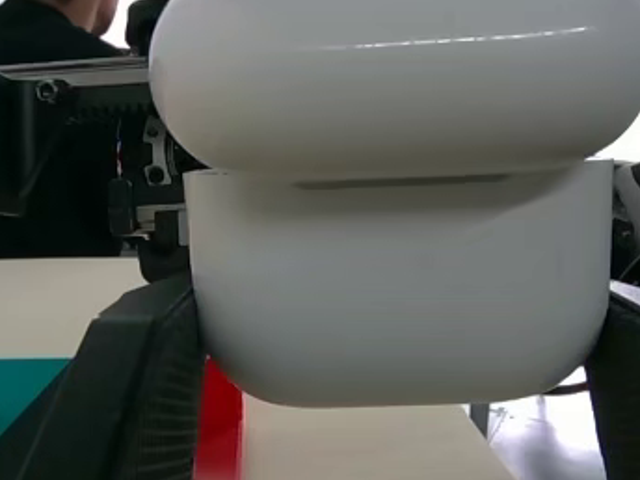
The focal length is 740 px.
Prompt: i need the depth for the surface at (x=607, y=434)
A) 86 mm
B) 52 mm
C) 144 mm
D) 241 mm
Response: A

Prompt: the depth at the surface at (x=79, y=400)?
A) 145 mm
B) 67 mm
Response: B

Prompt: Depth check: is the surface at (x=397, y=6) in front of the surface at (x=635, y=170) from the camera's point of view?
A) No
B) Yes
Response: B

Prompt: So how far away from us is the surface at (x=406, y=289) in this picture?
A) 117 mm
B) 167 mm
C) 83 mm
Response: C

Prompt: Camera-to-surface at (x=248, y=53) range?
A) 45 mm
B) 29 mm
C) 71 mm
Response: C

Prompt: How far does the camera sit from the surface at (x=237, y=231)?
A) 30 mm
B) 42 mm
C) 84 mm
D) 59 mm
Response: C

